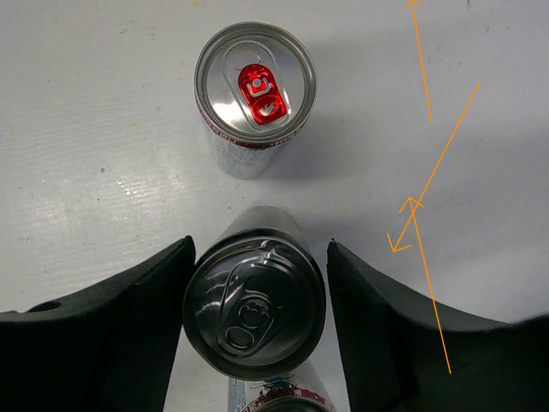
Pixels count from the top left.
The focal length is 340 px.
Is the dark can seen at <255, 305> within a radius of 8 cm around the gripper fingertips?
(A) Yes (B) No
A
